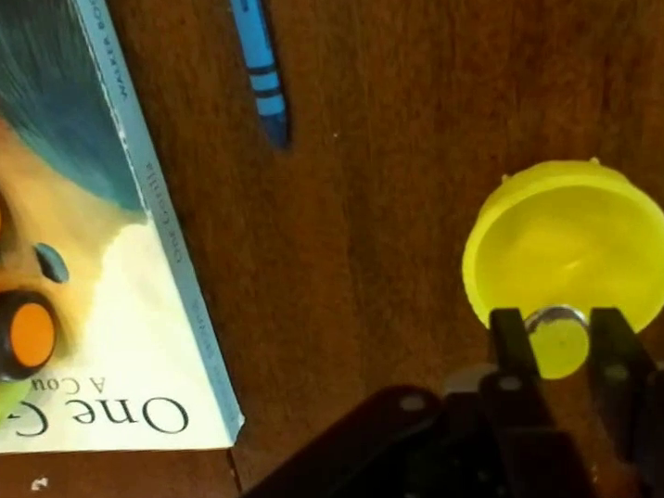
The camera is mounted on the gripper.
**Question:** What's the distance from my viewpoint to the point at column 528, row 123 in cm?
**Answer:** About 19.6 centimeters

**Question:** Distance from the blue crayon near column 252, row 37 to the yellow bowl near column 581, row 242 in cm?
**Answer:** About 10.8 centimeters

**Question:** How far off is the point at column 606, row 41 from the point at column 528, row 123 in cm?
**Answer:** About 3.1 centimeters

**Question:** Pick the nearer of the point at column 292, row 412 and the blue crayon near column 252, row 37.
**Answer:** The blue crayon near column 252, row 37

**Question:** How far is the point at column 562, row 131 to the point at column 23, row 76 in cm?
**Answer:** About 15.3 centimeters

